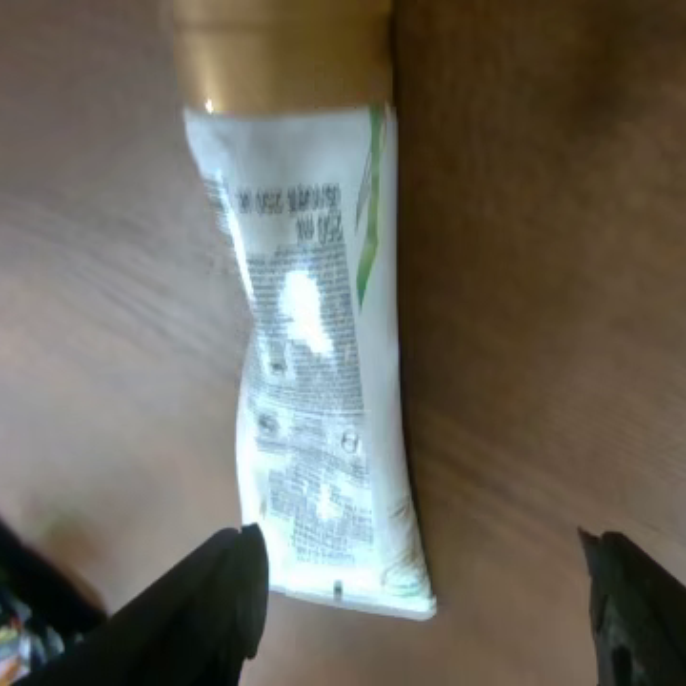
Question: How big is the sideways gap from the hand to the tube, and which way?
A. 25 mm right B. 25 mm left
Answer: B

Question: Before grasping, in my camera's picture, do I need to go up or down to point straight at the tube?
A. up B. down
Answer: A

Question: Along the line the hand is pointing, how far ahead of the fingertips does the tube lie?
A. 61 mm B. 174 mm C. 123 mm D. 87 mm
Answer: A

